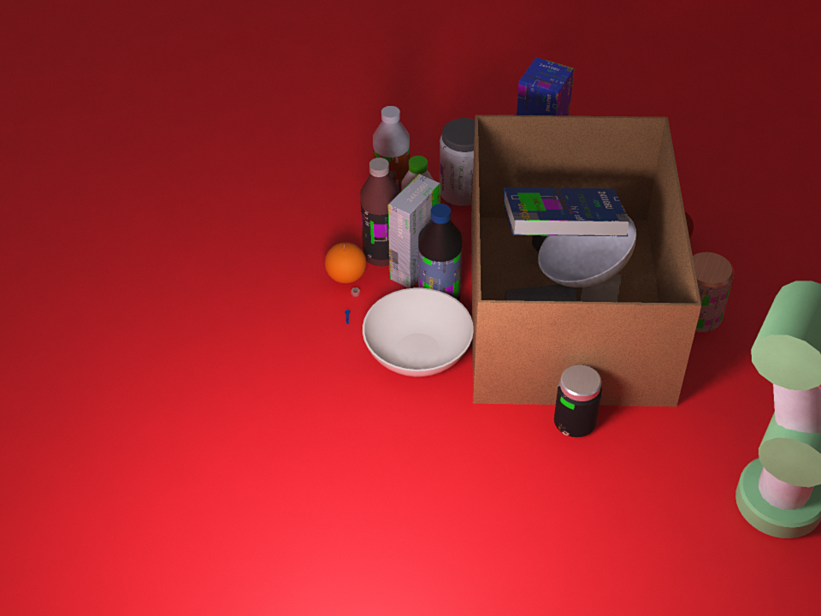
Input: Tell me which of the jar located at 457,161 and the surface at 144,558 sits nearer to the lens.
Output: The surface at 144,558
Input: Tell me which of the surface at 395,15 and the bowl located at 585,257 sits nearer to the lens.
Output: The bowl located at 585,257
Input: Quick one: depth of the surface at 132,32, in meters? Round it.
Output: About 2.5 metres
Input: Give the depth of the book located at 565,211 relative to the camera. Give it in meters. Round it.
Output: About 1.8 metres
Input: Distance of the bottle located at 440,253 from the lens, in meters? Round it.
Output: About 1.9 metres
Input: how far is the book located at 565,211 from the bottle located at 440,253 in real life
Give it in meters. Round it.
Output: About 0.2 metres
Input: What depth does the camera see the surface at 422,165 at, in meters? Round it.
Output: About 2.0 metres
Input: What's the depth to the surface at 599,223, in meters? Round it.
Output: About 1.8 metres
